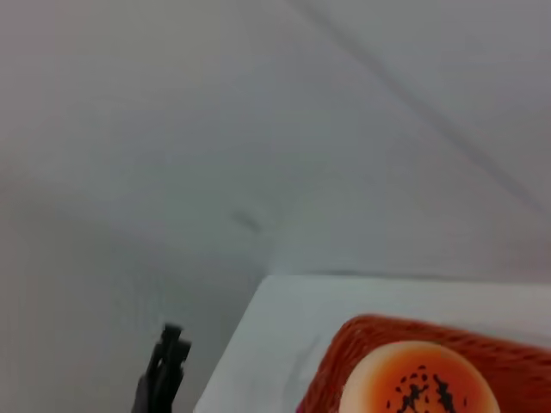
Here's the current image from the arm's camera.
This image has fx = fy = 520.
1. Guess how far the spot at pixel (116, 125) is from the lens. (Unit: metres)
Roughly 0.652 metres.
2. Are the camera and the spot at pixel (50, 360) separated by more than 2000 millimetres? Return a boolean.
False
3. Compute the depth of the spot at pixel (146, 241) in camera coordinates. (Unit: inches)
Approximately 34.5 inches.
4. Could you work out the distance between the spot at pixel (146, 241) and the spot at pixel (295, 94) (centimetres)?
It comes to 50.5 centimetres.
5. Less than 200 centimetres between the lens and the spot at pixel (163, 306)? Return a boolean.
True
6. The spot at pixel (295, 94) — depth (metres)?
About 0.460 metres from the camera.
